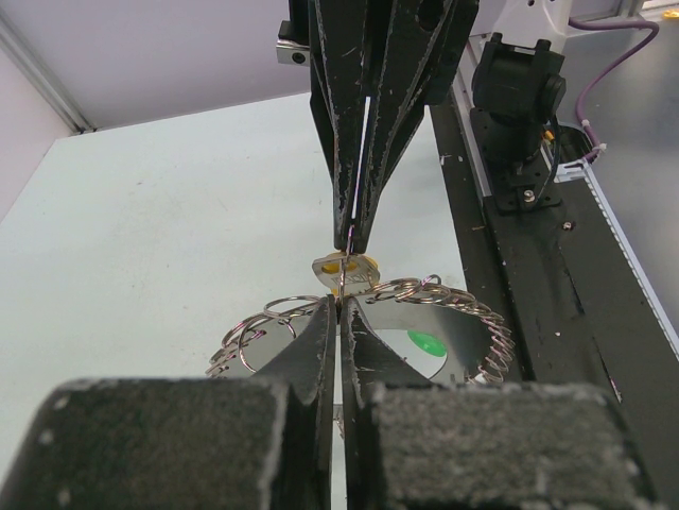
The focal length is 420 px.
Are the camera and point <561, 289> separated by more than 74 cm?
No.

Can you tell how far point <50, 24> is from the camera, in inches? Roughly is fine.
It's about 27 in away.

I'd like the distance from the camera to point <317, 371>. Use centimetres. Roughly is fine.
I'd say 8 cm.

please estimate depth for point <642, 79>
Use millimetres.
Estimated at 570 mm.

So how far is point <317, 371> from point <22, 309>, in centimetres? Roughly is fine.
About 63 cm.

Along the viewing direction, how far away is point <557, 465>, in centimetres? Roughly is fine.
Estimated at 3 cm.

